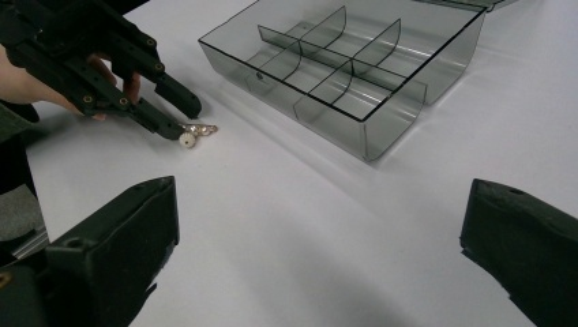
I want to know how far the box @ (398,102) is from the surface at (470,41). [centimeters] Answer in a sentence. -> A string stretched from the box @ (398,102) to the surface at (470,41) would measure 7.8 centimeters.
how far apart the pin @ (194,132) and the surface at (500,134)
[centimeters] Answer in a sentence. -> A straight line from the pin @ (194,132) to the surface at (500,134) would be 21.8 centimeters long.
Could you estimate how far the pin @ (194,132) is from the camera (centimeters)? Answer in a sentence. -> The distance from the camera to the pin @ (194,132) comes out to 24.5 centimeters.
